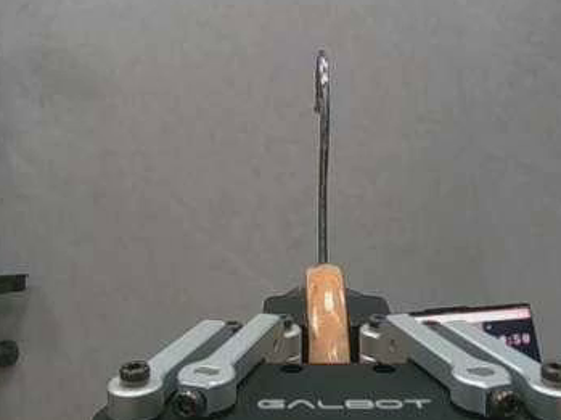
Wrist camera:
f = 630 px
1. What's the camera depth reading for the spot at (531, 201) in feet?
4.7
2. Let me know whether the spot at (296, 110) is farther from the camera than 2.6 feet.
Yes
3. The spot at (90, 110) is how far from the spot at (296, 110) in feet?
1.6
